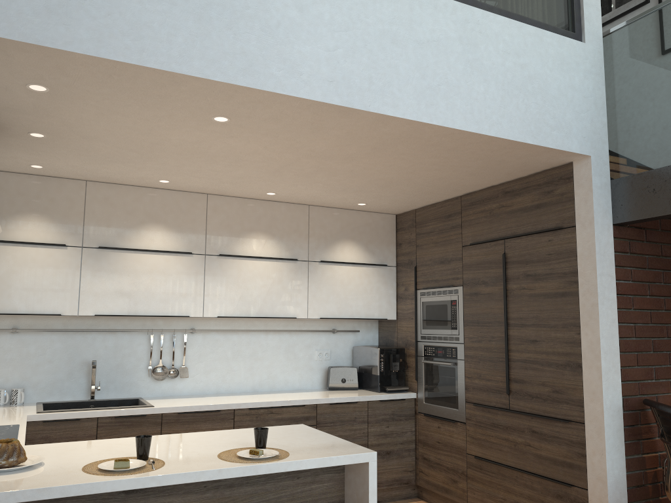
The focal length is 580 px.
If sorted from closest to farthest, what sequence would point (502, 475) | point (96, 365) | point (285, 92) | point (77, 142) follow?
point (285, 92), point (77, 142), point (502, 475), point (96, 365)

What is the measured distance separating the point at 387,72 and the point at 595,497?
2.58m

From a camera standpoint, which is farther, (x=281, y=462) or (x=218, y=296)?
(x=218, y=296)

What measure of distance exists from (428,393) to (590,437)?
294 centimetres

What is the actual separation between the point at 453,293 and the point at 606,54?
1.94m

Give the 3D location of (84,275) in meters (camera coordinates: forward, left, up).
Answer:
(4.01, 1.73, -0.17)

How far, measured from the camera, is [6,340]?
4.03m

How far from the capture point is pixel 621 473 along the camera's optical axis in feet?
10.6

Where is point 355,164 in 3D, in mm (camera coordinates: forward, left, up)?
(3639, -125, 544)

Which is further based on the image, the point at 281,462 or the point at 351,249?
the point at 351,249

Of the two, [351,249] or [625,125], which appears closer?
[625,125]

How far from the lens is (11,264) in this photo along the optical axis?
3.81 meters

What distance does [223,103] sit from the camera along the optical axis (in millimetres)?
2652

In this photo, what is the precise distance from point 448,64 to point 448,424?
2704 mm

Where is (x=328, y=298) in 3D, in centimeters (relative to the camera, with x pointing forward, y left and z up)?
(485, 6, -39)

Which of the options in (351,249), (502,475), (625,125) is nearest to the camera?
(625,125)

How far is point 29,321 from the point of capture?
13.5ft

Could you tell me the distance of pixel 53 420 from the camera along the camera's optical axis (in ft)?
11.8

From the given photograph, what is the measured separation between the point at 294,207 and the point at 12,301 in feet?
7.06

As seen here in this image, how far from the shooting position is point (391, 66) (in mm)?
2821

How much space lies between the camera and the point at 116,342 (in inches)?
171

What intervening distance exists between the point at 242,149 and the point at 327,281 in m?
1.81

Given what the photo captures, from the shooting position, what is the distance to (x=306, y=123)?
9.52 feet
